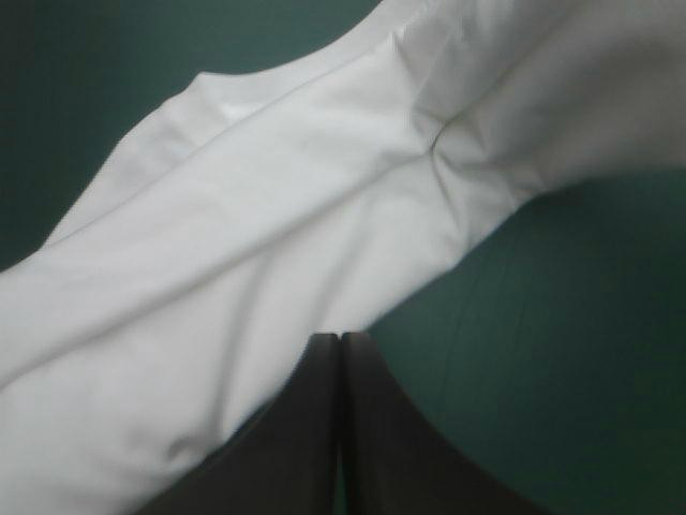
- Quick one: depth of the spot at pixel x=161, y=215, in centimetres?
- 24.7 centimetres
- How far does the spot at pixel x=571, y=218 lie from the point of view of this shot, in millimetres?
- 275 millimetres
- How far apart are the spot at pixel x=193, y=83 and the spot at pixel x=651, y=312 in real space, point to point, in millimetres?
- 259 millimetres
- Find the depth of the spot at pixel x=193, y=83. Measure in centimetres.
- 26.5 centimetres
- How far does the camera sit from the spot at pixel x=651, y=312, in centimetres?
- 27.3 centimetres
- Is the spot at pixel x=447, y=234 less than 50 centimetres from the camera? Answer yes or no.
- yes
